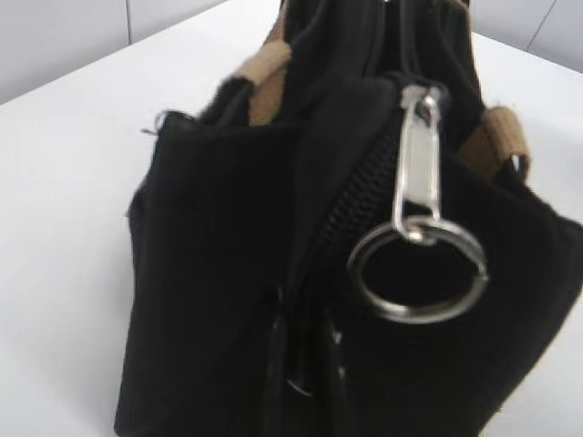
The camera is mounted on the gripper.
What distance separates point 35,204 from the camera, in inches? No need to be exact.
Approximately 11in

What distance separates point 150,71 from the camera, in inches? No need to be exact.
Approximately 17in

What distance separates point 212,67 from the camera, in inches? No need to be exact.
Approximately 18in

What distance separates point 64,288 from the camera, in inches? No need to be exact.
Approximately 10in

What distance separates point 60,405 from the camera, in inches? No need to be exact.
Approximately 8in

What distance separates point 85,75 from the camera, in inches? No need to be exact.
Approximately 16in

